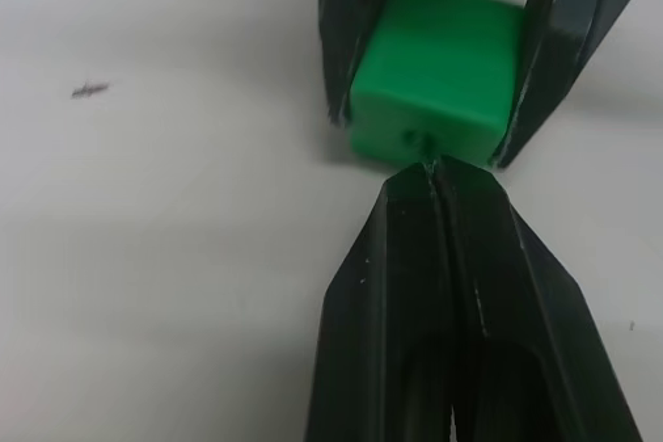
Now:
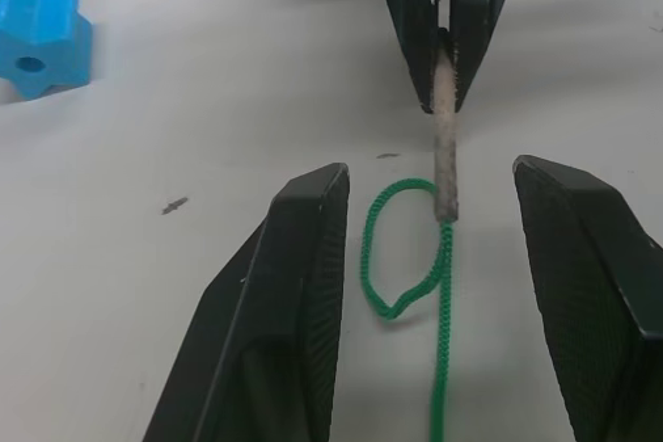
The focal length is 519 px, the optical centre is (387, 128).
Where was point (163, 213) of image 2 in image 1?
[72, 96]
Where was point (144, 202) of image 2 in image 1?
[55, 75]
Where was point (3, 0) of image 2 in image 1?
out of view
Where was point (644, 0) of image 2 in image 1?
out of view
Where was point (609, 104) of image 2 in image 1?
[635, 137]
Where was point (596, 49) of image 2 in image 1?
[636, 74]
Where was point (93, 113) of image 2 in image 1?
out of view
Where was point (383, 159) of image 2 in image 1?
hidden
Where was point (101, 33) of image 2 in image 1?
out of view
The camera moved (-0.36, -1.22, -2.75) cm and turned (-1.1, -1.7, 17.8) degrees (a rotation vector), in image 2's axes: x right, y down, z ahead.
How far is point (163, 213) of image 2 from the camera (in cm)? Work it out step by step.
In image 1: (72, 96)
Lens distortion: small
Corrected for the turn = (72, 96) rotated by (1.1, 1.7, -17.8) degrees = (96, 181)
Disparity in x = 96 - 163 = -67 px
Pixels from centre = 96 - 387 = -291 px
Depth = (focal length * move right - pixels from centre * move ahead) / disparity = (519 * (-0.36) - (-291) * (-2.75)) / (-67) = (-186.84 - 800.25) / (-67) = -987.09 / (-67) = 14.7 cm
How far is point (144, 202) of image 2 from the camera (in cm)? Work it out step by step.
In image 1: (55, 75)
Lens distortion: small
Corrected for the turn = (55, 75) rotated by (1.1, 1.7, -17.8) degrees = (74, 166)
Disparity in x = 74 - 144 = -70 px
Pixels from centre = 74 - 387 = -313 px
Depth = (focal length * move right - pixels from centre * move ahead) / disparity = (519 * (-0.36) - (-313) * (-2.75)) / (-70) = (-186.84 - 860.75) / (-70) = -1047.59 / (-70) = 15.0 cm
